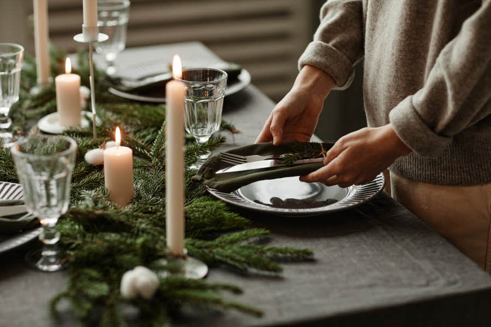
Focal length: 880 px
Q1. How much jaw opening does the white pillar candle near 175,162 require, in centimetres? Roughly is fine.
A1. 2 cm

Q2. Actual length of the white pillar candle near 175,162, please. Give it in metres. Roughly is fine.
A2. 0.24 m

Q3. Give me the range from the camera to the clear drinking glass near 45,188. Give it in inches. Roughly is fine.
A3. 43 in

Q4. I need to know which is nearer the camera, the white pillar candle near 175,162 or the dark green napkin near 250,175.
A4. The white pillar candle

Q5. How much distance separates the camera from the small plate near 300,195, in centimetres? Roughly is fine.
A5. 134 cm

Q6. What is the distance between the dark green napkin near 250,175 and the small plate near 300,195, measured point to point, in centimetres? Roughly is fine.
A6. 9 cm

